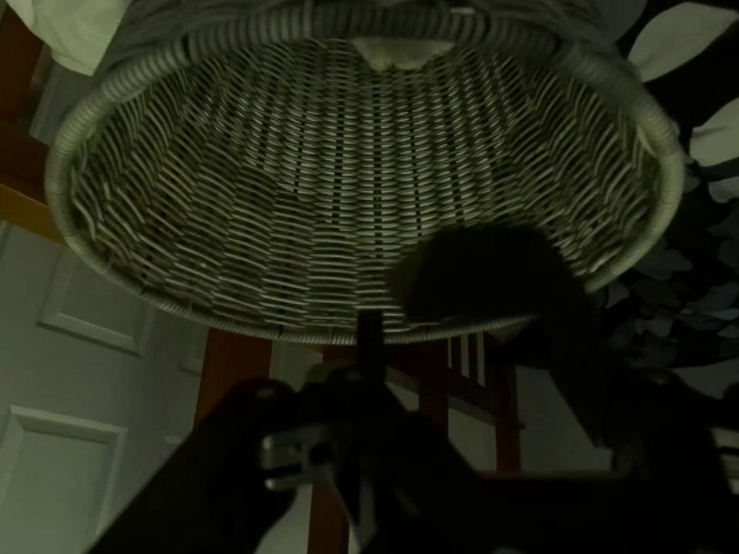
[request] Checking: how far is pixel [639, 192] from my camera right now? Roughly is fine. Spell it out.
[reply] Two hundred seventy millimetres
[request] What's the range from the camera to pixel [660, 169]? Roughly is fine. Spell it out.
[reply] Two hundred thirty-eight millimetres
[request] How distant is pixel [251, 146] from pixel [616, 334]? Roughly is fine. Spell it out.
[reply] Eight hundred twenty-two millimetres
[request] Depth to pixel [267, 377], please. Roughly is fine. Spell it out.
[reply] Seven hundred thirty-five millimetres
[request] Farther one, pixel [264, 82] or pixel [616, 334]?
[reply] Pixel [616, 334]
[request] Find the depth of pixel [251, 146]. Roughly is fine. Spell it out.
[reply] Four hundred sixteen millimetres
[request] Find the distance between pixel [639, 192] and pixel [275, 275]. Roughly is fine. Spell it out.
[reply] Two hundred forty-seven millimetres
